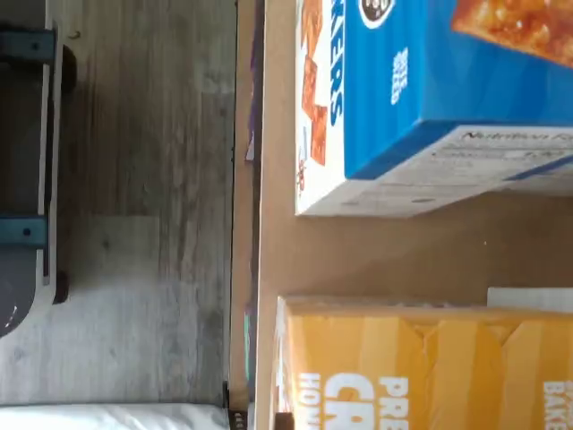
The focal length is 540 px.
Query: Camera distance of the spot at <175, 68>?
A: 64.2 centimetres
B: 107.1 centimetres
Result: B
Query: How long would a straight line from the spot at <244, 255> to the tan board at <376, 255> be?
A: 65.9 centimetres
B: 17.6 centimetres
C: 27.4 centimetres
D: 42.5 centimetres
Result: A
Query: Give me the depth of the tan board at <376, 255>.
A: 33.6 centimetres
B: 17.0 centimetres
C: 66.4 centimetres
Result: A
Query: The spot at <225, 30> is how far from the spot at <424, 94>?
A: 65.7 centimetres
B: 104.5 centimetres
Result: B
Query: how far away is the spot at <225, 30> from the camera in this shot
A: 109.5 centimetres
B: 190.2 centimetres
Result: A
Query: Is the spot at <424, 94> further away from the camera than the spot at <114, 289>?
A: No
B: Yes
Result: A
Query: Depth of the spot at <348, 51> from the viewer?
A: 20.3 centimetres
B: 10.8 centimetres
Result: A
Query: What is the true 3D distance from the spot at <272, 381> to the spot at <348, 51>?
A: 40.2 centimetres
B: 19.6 centimetres
Result: B
